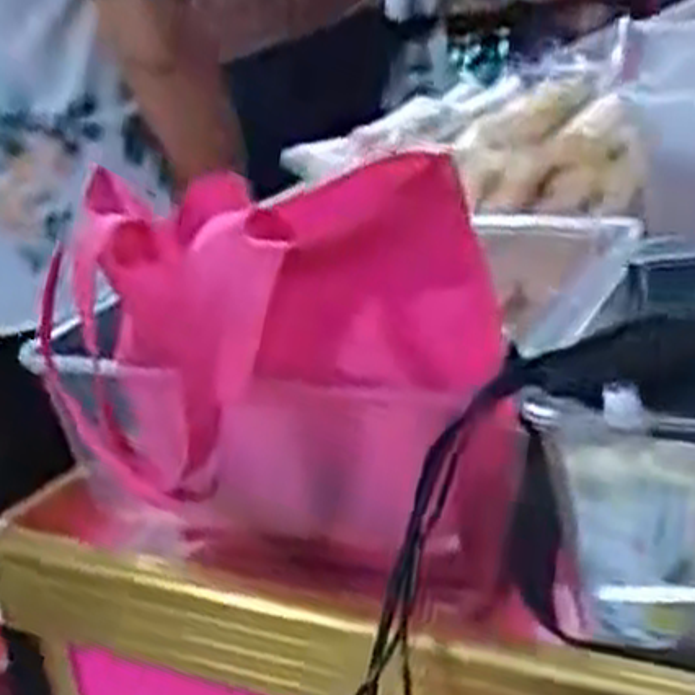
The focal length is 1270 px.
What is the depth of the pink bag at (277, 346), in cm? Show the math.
Edge pixels: (39, 348), (503, 348)
True size: about 24.1 cm
Size in the image = 503 - 39 = 464 px
Distance = focal length * true size / size in the image = 1270 * 24.1 / 464 = 66.0 cm
